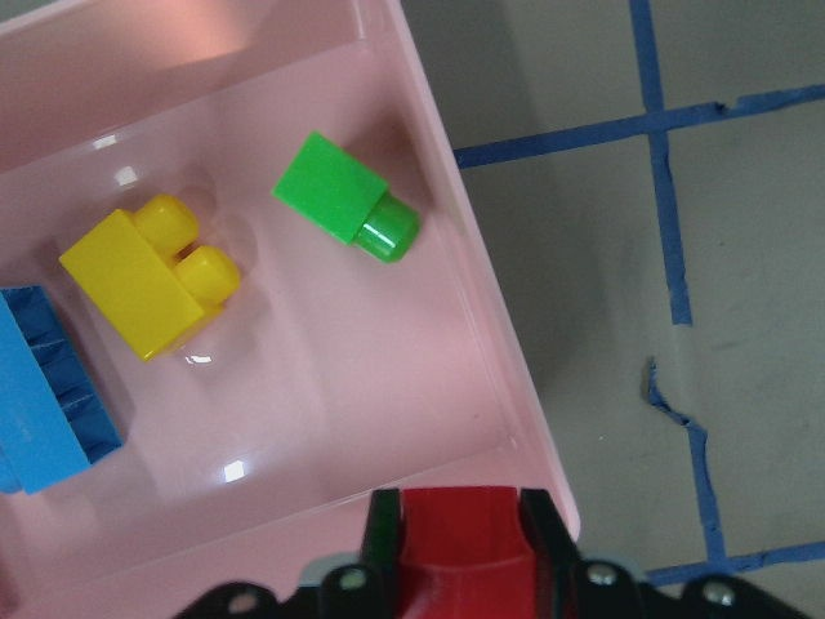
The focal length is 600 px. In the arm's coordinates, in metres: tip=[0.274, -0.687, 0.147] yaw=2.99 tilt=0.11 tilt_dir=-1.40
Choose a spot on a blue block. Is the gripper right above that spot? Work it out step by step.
Blue block: at (58, 431)
Where the gripper would land: (459, 525)
Error right in the image ≈ -0.185 m
Error up in the image ≈ 0.004 m
Image right, in the arm's axes = (cos(yaw), sin(yaw)) = (cos(2.99), sin(2.99)) = (-0.989, 0.151)
Image up, in the arm's axes = (-sin(yaw), cos(yaw)) = (-0.151, -0.989)
Move = error right × image right + error up × image up = -0.185 × (-0.989, 0.151) + 0.004 × (-0.151, -0.989) = (0.182, -0.032) m
New position = tip + move = (0.274, -0.687) + (0.182, -0.032) = (0.456, -0.719) m
Length of the move = √(0.182² + (-0.032)²) = 0.185 m
Lined up (within 0.02 m)? 0.185 ≥ 0.02, so no
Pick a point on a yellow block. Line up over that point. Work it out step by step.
Yellow block: at (156, 297)
Where the gripper would land: (459, 525)
Error right in the image ≈ -0.133 m
Error up in the image ≈ 0.066 m
Image right, in the arm's axes = (cos(yaw), sin(yaw)) = (cos(2.99), sin(2.99)) = (-0.989, 0.151)
Image up, in the arm's axes = (-sin(yaw), cos(yaw)) = (-0.151, -0.989)
Move = error right × image right + error up × image up = -0.133 × (-0.989, 0.151) + 0.066 × (-0.151, -0.989) = (0.122, -0.085) m
New position = tip + move = (0.274, -0.687) + (0.122, -0.085) = (0.396, -0.772) m
Length of the move = √(0.122² + (-0.085)²) = 0.149 m
Already lined up (within 0.02 m)? 0.149 ≥ 0.02, so no
